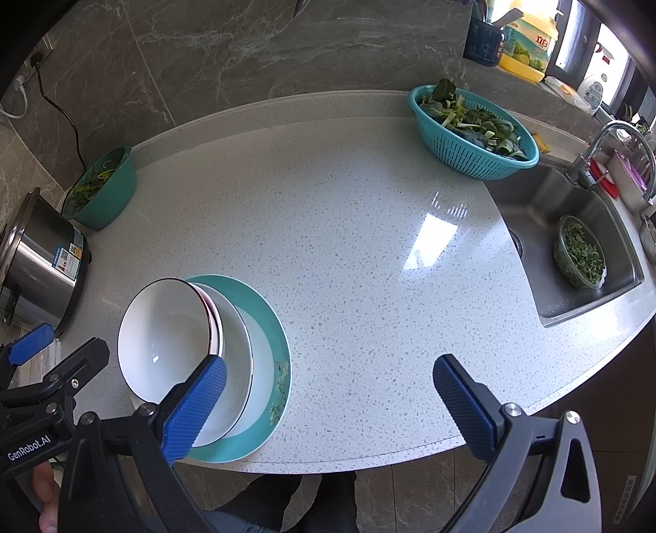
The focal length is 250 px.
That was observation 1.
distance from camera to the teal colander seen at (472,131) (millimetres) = 314
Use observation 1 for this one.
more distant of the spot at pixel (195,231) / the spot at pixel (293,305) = spot at pixel (195,231)
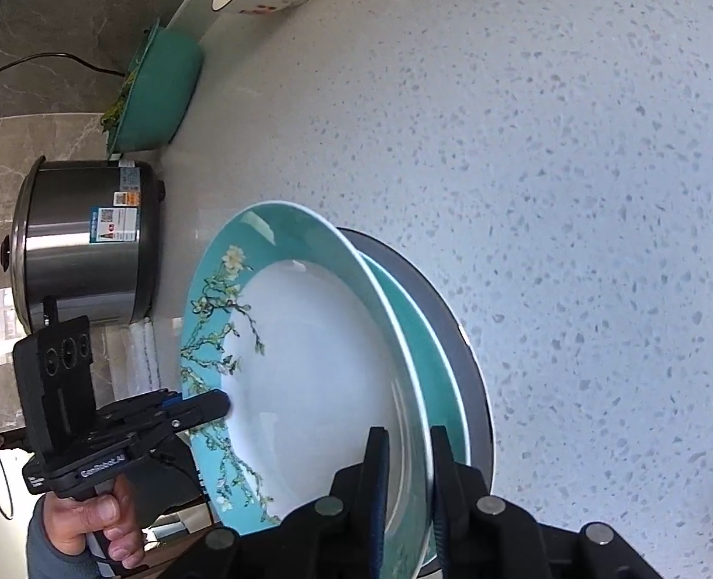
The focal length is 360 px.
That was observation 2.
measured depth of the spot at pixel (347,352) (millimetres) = 140
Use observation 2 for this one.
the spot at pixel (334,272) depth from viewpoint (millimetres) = 138
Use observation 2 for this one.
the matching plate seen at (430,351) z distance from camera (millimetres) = 107
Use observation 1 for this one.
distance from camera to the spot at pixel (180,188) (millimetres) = 385
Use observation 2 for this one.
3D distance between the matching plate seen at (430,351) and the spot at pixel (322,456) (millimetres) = 81
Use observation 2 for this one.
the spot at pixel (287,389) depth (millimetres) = 170
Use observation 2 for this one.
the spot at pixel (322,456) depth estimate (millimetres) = 150
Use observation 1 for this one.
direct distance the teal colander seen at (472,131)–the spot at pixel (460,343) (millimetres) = 343
